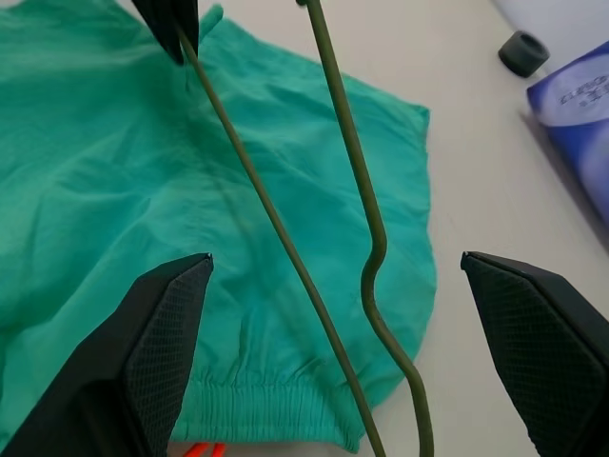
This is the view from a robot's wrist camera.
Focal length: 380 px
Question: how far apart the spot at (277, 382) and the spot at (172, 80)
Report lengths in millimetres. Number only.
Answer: 196

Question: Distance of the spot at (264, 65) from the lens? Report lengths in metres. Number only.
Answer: 0.309

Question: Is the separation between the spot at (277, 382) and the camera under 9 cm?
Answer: No

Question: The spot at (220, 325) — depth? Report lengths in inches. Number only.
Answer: 6.6

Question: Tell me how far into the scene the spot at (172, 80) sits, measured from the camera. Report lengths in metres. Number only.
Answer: 0.244

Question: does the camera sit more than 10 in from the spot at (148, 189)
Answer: No

